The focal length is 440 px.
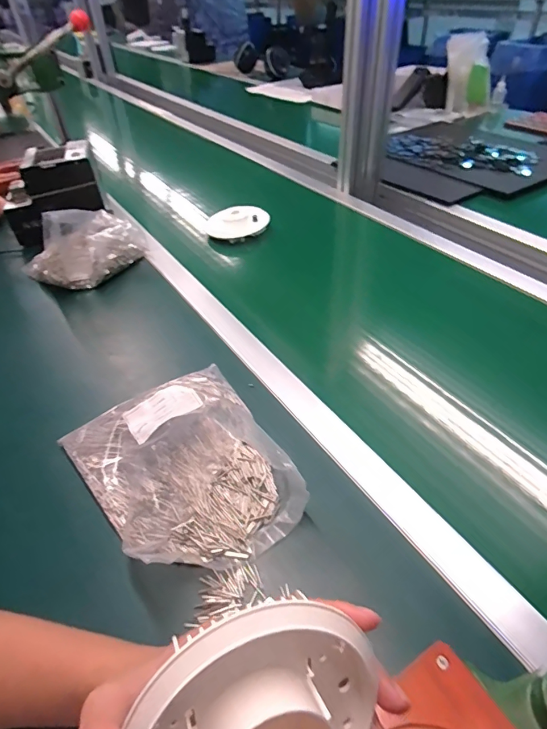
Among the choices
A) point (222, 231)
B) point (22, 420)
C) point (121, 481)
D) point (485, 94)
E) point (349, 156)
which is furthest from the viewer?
point (485, 94)

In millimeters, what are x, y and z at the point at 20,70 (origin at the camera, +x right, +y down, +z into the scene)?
(-596, -694, 1044)

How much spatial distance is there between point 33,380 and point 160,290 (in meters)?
0.247

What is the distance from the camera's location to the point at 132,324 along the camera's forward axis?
0.708 meters

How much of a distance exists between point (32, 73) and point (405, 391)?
1191 mm

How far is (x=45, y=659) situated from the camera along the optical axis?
29.2 cm

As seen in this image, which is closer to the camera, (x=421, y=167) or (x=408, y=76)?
(x=421, y=167)

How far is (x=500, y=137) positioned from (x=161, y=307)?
1.475m

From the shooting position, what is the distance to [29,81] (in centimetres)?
107.9

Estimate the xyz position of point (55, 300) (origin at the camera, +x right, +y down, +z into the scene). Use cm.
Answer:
(-37.1, -10.9, 75.2)

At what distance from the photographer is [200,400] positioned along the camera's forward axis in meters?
0.479

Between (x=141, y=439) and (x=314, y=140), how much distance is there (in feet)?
6.660

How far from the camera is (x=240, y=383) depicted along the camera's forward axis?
1.855ft

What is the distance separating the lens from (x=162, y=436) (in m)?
0.441

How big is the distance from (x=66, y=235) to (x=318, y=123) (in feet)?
5.404

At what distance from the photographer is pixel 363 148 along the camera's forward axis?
100.9 cm

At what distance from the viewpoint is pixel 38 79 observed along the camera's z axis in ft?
3.548

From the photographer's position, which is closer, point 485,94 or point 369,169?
point 369,169

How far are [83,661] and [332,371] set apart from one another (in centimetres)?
118.4

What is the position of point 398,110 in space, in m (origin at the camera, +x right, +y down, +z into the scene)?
(0.445, -0.905, 1.577)

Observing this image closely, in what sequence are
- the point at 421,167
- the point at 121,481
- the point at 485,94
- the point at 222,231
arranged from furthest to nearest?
the point at 485,94
the point at 421,167
the point at 222,231
the point at 121,481

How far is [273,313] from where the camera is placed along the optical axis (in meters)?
1.758
